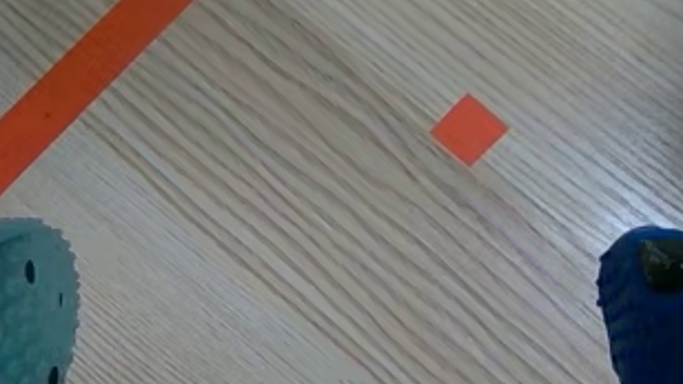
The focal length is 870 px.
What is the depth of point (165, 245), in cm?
29.7
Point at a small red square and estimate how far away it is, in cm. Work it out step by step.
Location: (466, 129)
Opposite edges: (450, 110), (487, 148)
Apparent size = sqrt((487 - 450)**2 + (148 - 110)**2) = 53 px
True size ~ 1.9 cm
Distance = focal length * true size / apparent size = 870 * 1.9 / 53 = 31.2 cm
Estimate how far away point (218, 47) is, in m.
0.313
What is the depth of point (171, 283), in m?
0.294
